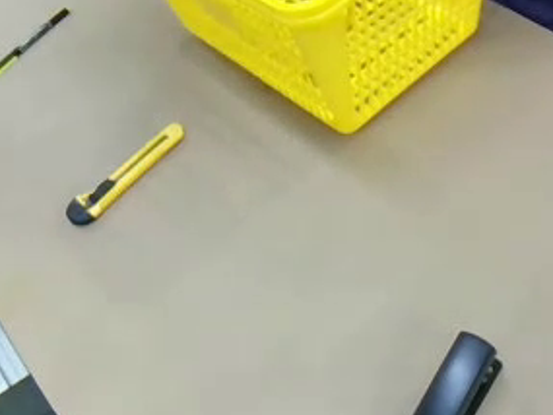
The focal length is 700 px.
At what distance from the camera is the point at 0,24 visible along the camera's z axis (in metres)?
0.95

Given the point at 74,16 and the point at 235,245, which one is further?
the point at 74,16

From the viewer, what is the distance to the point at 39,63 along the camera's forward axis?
34.00 inches

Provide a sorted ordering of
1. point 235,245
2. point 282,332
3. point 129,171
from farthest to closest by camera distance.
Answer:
point 129,171 > point 235,245 > point 282,332

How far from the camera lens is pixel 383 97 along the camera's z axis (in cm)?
64.0

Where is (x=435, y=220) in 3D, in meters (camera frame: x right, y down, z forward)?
(0.133, 0.010, 0.581)

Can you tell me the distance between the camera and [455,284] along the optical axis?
0.55 m

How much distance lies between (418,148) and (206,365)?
0.27 metres

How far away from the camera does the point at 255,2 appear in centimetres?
51.4

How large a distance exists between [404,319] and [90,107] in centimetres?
44.5

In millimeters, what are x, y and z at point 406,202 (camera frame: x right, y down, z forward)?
(111, -5, 598)

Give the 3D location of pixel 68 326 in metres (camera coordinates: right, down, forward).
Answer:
(-0.191, 0.107, 0.620)

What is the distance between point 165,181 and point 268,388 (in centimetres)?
24.6

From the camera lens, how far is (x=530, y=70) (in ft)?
2.12

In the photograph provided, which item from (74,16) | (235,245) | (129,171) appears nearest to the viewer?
(235,245)

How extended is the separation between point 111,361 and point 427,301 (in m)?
0.27

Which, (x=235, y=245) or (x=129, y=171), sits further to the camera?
(x=129, y=171)

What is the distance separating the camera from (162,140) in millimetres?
706

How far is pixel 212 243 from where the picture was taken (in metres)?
0.63

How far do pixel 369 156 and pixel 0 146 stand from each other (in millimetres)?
438

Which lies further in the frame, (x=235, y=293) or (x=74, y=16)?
(x=74, y=16)

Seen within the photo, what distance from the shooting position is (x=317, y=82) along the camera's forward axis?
0.58 m

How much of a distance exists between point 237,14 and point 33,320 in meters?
0.34
